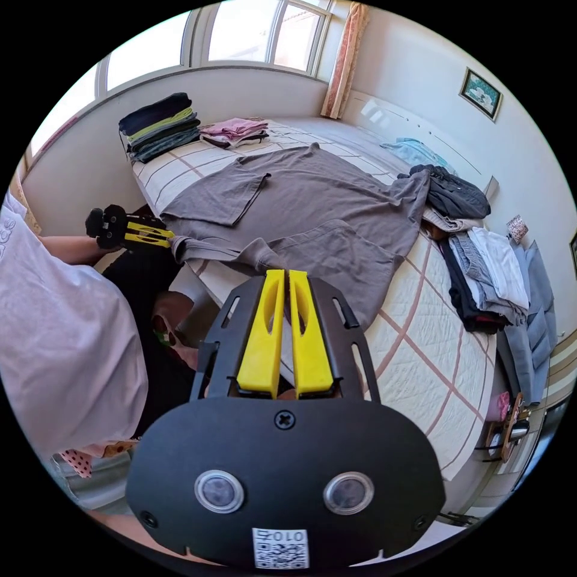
quick q: the surface at (243, 198) under 40 cm from the cam? Write 1 for yes and 0 for no.
1
Depth estimate for the bed at (421, 354), please.
23.3 cm
How far back from the lens is the chocolate short sleeve at (312, 204)?
35.3 cm
depth check: the surface at (171, 201) vs the surface at (397, 383), which is farther
the surface at (171, 201)
